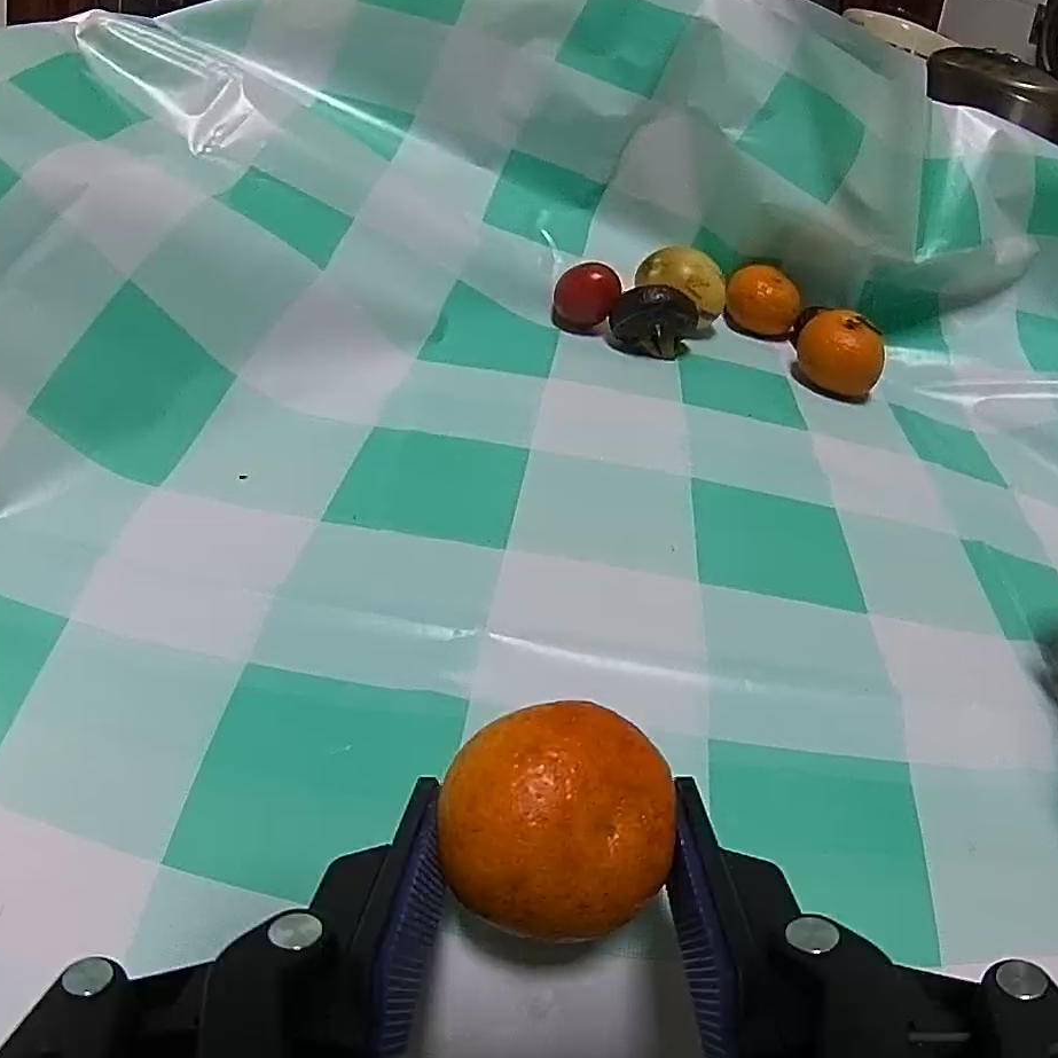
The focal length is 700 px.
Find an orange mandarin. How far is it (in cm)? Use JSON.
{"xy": [555, 820], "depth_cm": 9.6}
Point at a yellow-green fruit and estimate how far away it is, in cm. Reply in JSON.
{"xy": [684, 280], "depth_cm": 30.6}
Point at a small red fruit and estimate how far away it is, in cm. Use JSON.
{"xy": [586, 296], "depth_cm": 29.8}
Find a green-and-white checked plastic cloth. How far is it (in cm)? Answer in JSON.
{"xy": [210, 507], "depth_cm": 19.3}
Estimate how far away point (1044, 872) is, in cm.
14.6
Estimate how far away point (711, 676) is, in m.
0.178
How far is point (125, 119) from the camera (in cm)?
18.8
